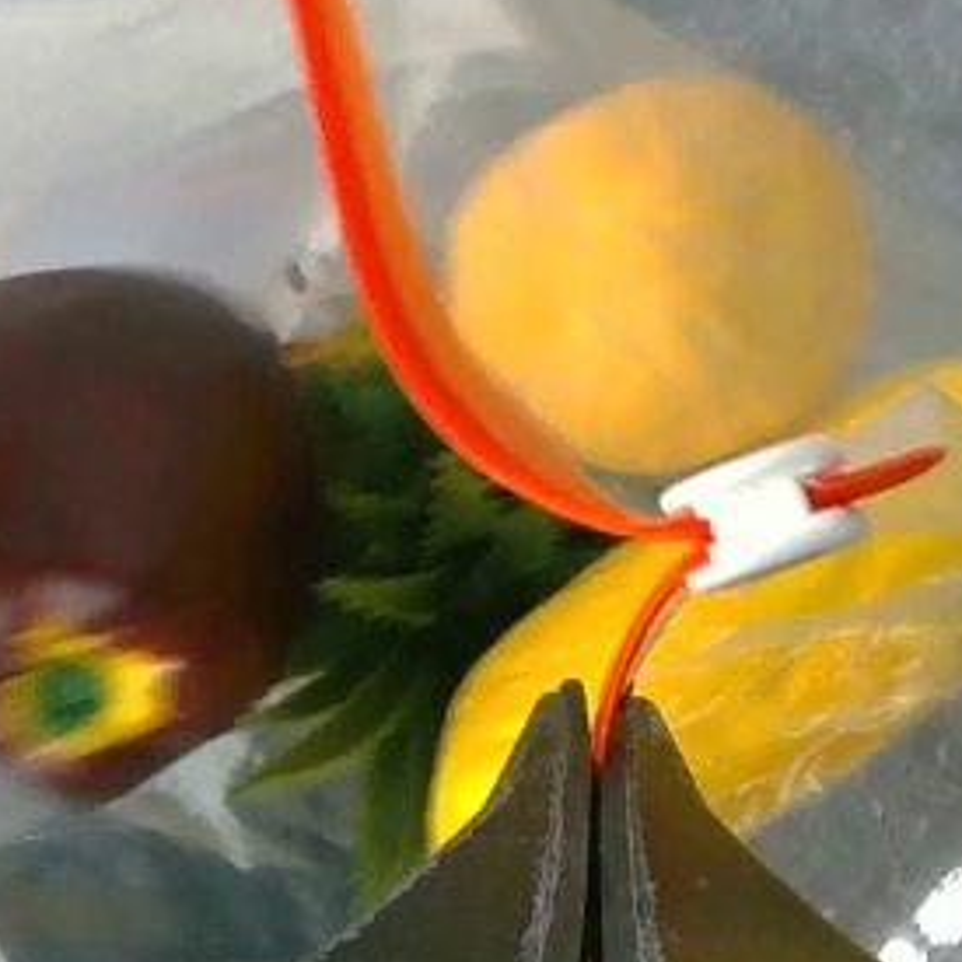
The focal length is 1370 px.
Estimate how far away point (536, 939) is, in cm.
8.3
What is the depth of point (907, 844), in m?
0.39
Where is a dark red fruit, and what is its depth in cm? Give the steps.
Location: (85, 505)
Opposite edges: (23, 769), (147, 273)
Size in pixels = √((147 - 23)² + (769 - 273)²) = 511 px
Physical size ≈ 7.5 cm
Depth = focal length × physical size / size in pixels = 1370 × 7.5 / 511 = 20.1 cm
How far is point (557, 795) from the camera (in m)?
0.11
